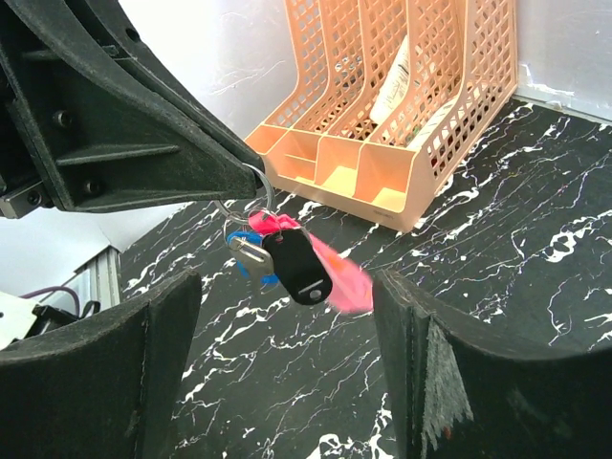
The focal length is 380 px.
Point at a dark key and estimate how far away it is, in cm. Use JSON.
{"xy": [300, 272], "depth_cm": 17.1}
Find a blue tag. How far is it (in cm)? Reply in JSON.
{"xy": [253, 238], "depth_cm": 17.1}
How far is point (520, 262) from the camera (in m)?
0.40
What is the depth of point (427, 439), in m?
0.09
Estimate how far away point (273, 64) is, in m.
0.75
